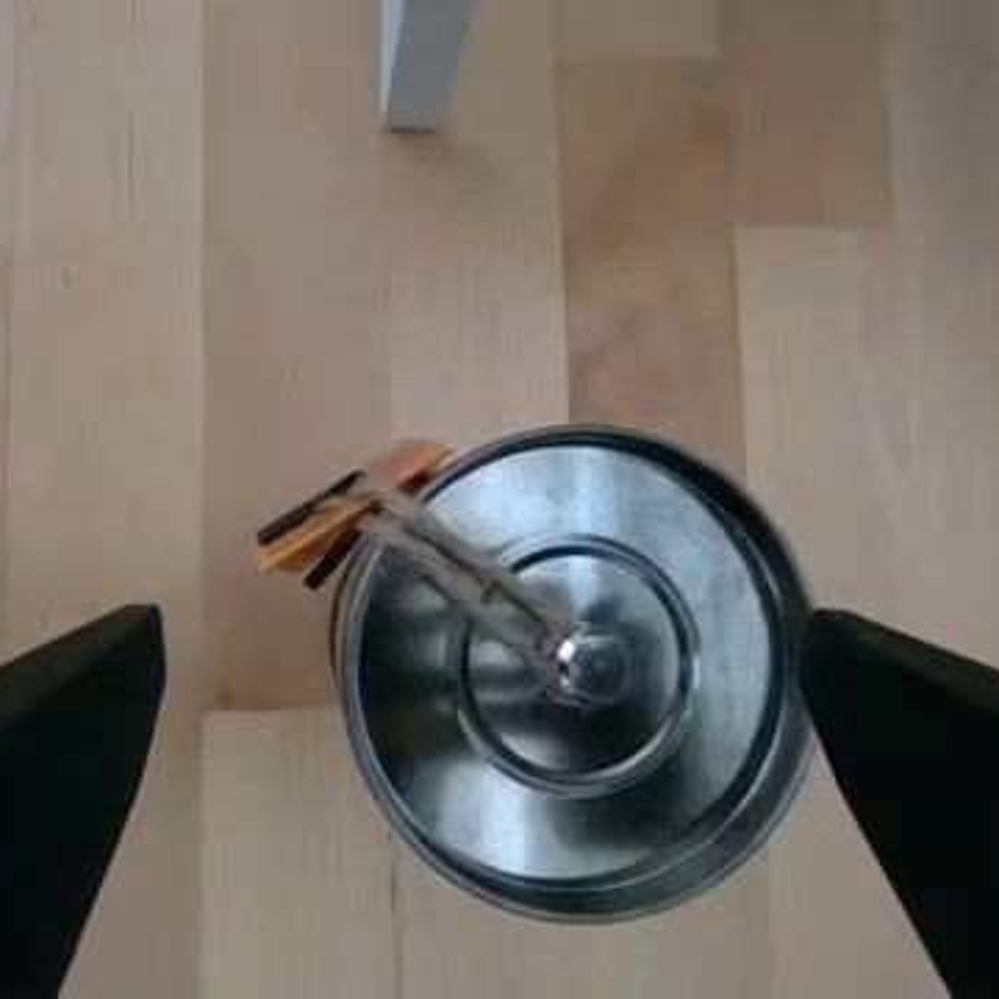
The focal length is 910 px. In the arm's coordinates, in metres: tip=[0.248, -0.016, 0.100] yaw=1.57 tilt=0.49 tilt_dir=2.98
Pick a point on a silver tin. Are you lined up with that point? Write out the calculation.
Silver tin: at (589, 808)
Spot straight below the gripper: (473, 642)
Offset right in the picture ≈ 0.017 m
Offset up in the picture ≈ -0.023 m
Picture right, in the arm's axes = (cos(yaw), sin(yaw)) = (cos(1.57), sin(1.57)) = (0.001, 1.000)
Picture up, in the arm's axes = (-sin(yaw), cos(yaw)) = (-1.000, 0.001)
Move = offset right × picture right + offset up × picture up = 0.017 × (0.001, 1.000) + (-0.023) × (-1.000, 0.001) = (0.023, 0.017) m
New position = tip + move = (0.248, -0.016) + (0.023, 0.017) = (0.271, 0.001) m
Distance to move = √(0.023² + 0.017²) = 0.029 m
Lined up (within 0.02 m)? 0.029 ≥ 0.02, so no
